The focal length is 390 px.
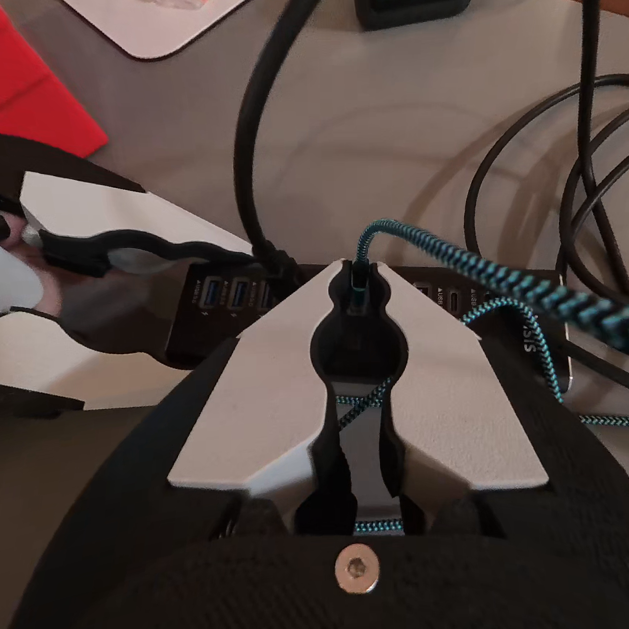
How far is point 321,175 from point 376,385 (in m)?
0.125

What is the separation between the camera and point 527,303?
6.8 cm

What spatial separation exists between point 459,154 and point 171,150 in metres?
0.180

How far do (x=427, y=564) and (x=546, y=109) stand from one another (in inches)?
9.11

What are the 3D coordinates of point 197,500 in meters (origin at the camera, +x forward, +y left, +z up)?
(0.066, 0.018, -0.030)

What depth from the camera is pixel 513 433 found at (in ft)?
0.227

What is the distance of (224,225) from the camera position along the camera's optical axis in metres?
0.227

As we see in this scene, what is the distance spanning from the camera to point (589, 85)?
145 mm

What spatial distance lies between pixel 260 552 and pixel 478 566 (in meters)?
0.029

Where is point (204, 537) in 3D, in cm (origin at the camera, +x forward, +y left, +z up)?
(6.1, 1.6, -3.3)

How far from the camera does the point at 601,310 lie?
0.056 meters

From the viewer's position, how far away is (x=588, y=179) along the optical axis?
6.56 inches

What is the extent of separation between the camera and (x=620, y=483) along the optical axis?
0.195 ft

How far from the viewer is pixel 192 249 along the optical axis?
0.179 meters

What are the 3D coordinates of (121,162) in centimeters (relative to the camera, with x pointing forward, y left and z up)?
(26.3, 12.2, 9.9)

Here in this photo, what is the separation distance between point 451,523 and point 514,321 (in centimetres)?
10.8

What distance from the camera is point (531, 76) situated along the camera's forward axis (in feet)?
0.688

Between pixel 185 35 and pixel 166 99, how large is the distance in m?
0.059
